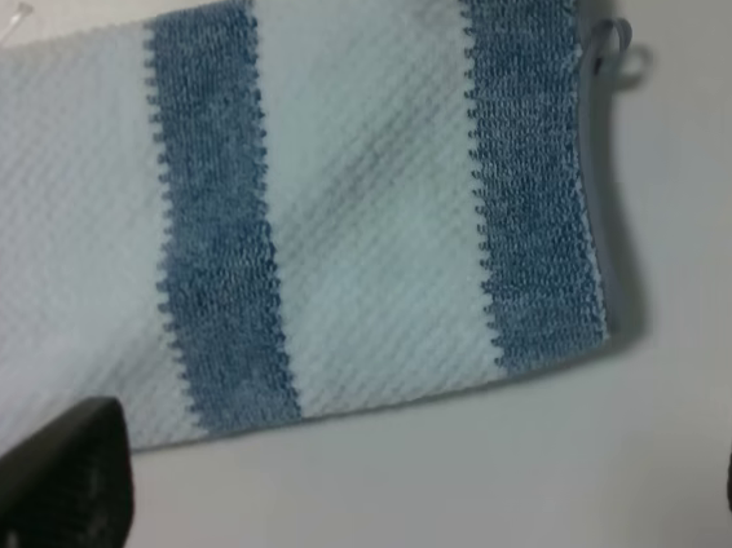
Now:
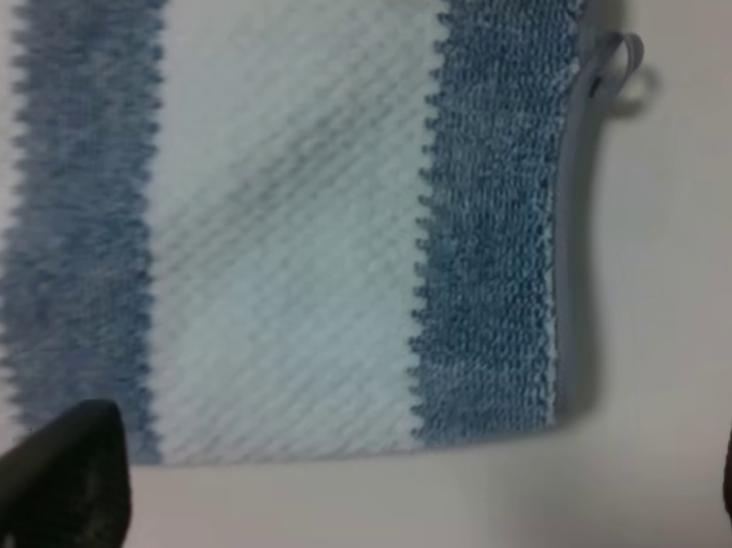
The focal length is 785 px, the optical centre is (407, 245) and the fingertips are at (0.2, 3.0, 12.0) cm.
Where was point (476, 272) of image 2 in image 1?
[526, 224]
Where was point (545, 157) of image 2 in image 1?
[566, 125]
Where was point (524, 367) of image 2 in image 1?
[576, 291]
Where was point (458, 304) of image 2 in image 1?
[515, 251]
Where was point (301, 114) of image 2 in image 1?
[371, 120]
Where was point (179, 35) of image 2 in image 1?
[271, 80]
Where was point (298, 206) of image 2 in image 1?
[379, 193]
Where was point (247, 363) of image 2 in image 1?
[357, 323]
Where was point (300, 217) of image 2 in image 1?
[382, 202]
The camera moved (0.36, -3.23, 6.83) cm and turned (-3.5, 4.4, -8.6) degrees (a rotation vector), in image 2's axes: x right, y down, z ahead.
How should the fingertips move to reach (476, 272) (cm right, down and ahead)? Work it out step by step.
In image 1: (526, 224)
Lens distortion: small
With the camera's turn undone = (526, 224) rotated by (3.5, -4.4, 8.6) degrees = (471, 190)
Shift in y = 190 - 272 = -82 px
Pixels from centre = 190 - 245 = -55 px
Depth = (focal length · move down - pixels from centre · move ahead) / shift = (785 · (-3.23) - (-55) · 6.83) / (-82) = (-2535.55 - (-375.65)) / (-82) = -2159.9 / (-82) = 26.3 cm
Right of the camera = (x - centre x) · depth / focal length = (476 - 407) · 26.3 / 785 = 2.3 cm
Down from the camera = (y - centre y) · depth / focal length = (272 - 245) · 26.3 / 785 = 0.9 cm
From the fingertips = (right, down, depth) - fingertips = (2.3, 0.9, 26.3) - (0.2, 3.0, 12.0) = (2.1, -2.1, 14.3) cm
Between the fingers? no
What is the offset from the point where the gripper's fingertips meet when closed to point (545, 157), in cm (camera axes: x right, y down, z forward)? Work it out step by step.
In image 1: (566, 125)
Lens distortion: small
With the camera's turn undone = (566, 125) rotated by (3.5, -4.4, 8.6) degrees = (525, 98)
Shift in y = 98 - 157 = -59 px
Pixels from centre = 98 - 245 = -147 px
Depth = (focal length · move down - pixels from centre · move ahead) / shift = (785 · (-3.23) - (-147) · 6.83) / (-59) = (-2535.55 - (-1004.01)) / (-59) = -1531.54 / (-59) = 26.0 cm
Right of the camera = (x - centre x) · depth / focal length = (545 - 407) · 26.0 / 785 = 4.6 cm
Down from the camera = (y - centre y) · depth / focal length = (157 - 245) · 26.0 / 785 = -2.9 cm
From the fingertips = (right, down, depth) - fingertips = (4.6, -2.9, 26.0) - (0.2, 3.0, 12.0) = (4.4, -5.9, 14.0) cm
Between the fingers? no
